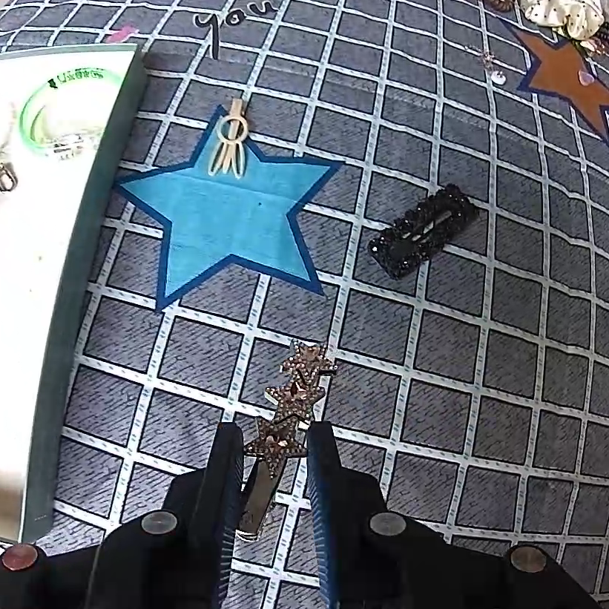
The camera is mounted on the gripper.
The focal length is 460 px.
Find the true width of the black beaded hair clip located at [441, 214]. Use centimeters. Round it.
3 cm
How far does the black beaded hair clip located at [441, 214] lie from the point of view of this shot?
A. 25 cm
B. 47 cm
A.
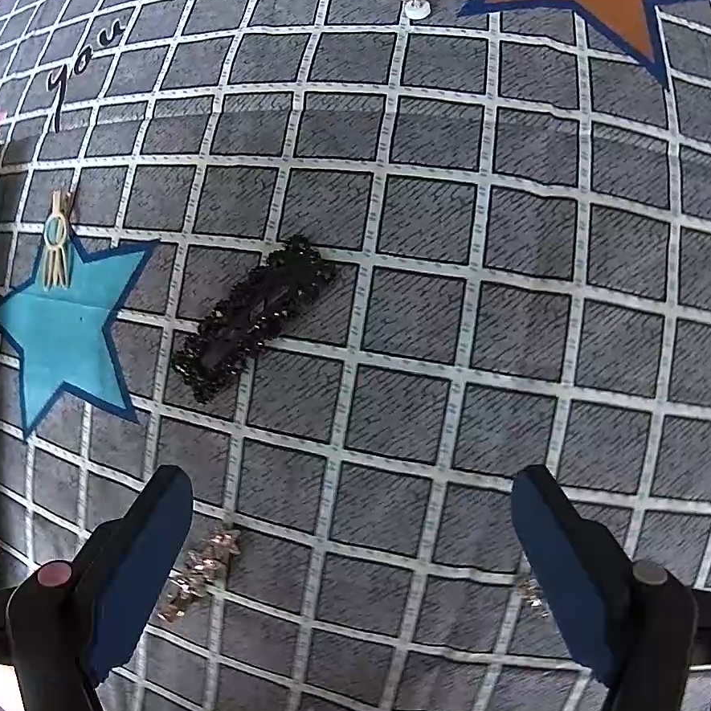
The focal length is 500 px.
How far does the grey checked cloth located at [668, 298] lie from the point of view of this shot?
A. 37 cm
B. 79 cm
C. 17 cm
C.
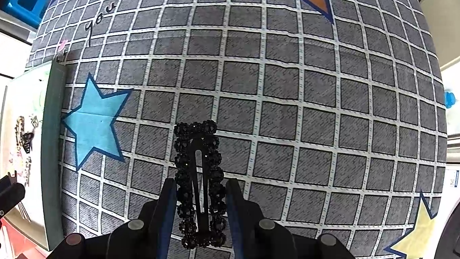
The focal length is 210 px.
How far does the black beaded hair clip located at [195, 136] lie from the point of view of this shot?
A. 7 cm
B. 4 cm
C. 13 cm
C.
